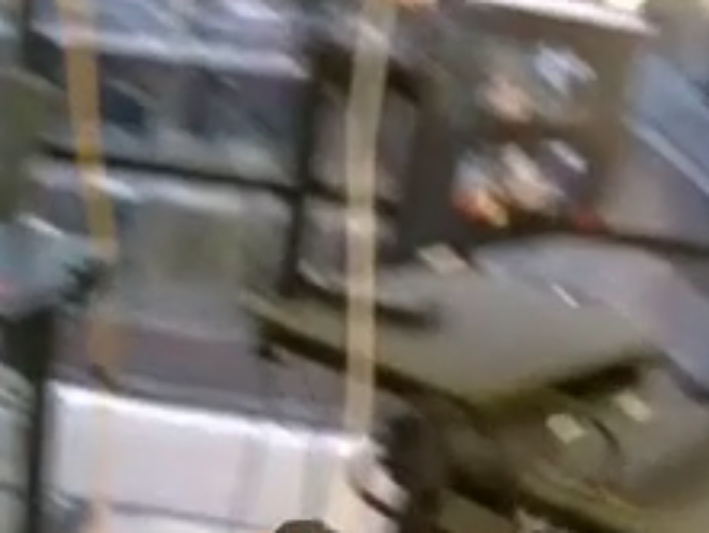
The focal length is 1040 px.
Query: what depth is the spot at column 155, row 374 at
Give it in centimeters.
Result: 304.8 centimeters
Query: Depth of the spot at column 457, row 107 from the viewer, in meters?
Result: 1.273 meters
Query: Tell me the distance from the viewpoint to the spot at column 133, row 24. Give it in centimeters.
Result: 286.7 centimeters
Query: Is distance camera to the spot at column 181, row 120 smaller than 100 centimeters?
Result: No
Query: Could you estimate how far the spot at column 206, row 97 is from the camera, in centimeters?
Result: 291.0 centimeters
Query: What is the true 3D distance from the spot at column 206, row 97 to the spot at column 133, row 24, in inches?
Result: 10.8 inches
